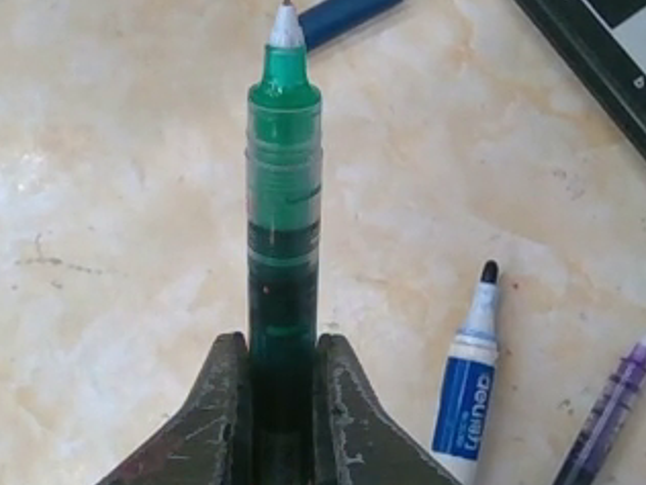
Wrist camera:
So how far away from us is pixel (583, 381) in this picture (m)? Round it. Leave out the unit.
0.27

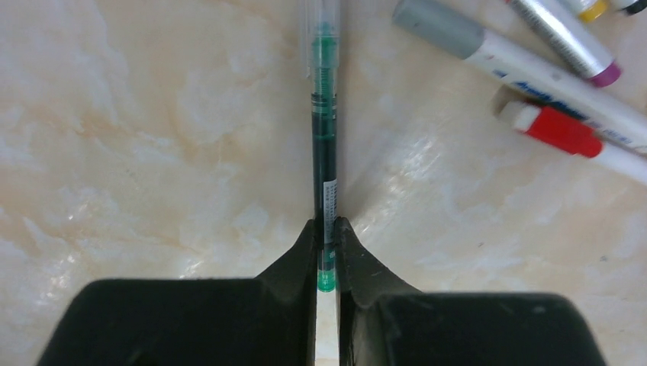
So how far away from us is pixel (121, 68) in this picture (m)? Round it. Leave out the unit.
0.12

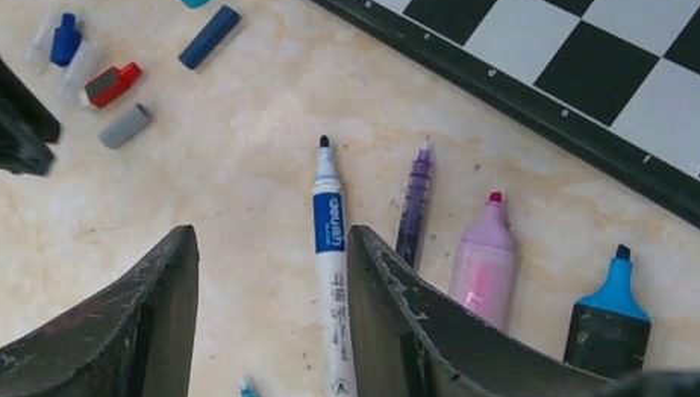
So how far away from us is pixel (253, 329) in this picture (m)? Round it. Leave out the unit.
0.32

